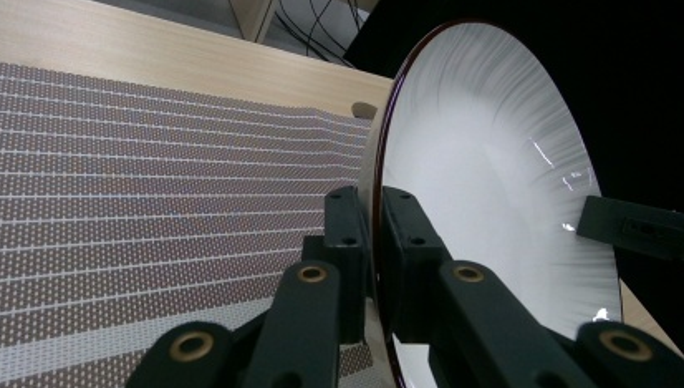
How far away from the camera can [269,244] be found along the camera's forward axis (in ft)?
0.653

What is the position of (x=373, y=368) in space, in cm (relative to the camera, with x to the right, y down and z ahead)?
(1.6, 8.9, 18.3)

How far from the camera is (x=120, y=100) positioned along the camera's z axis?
0.210 metres

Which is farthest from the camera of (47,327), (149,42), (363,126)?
(363,126)

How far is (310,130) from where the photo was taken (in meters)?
0.284

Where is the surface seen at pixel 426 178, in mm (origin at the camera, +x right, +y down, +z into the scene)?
(38, -7, 163)

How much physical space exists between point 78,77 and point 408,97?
7.56 inches

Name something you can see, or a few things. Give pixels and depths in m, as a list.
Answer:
- plate (487, 201): 0.186 m

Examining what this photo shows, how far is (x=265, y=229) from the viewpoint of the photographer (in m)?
0.204

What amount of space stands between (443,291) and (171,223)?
152 mm

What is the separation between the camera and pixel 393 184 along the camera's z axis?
0.478 feet

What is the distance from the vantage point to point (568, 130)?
0.640ft

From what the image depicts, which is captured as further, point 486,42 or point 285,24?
point 285,24

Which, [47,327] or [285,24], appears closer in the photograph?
[47,327]

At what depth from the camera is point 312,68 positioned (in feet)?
1.144

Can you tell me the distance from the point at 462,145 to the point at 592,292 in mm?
112

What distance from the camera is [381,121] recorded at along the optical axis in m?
0.100

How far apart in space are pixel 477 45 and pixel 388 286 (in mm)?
125
